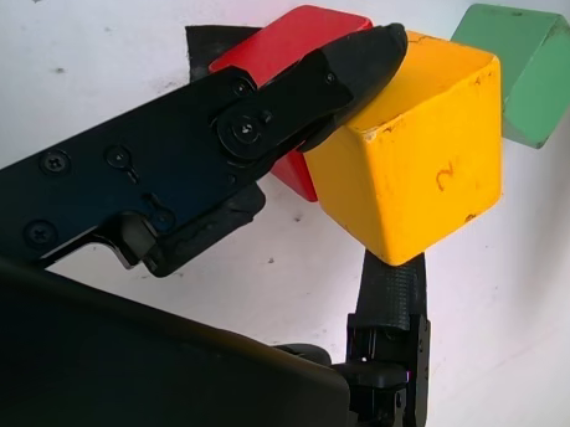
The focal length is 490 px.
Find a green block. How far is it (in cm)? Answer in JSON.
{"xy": [547, 65], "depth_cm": 21.9}
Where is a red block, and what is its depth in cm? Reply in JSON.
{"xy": [303, 30], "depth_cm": 17.9}
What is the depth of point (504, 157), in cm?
31.8
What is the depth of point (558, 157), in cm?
35.2
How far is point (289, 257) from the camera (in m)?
0.260
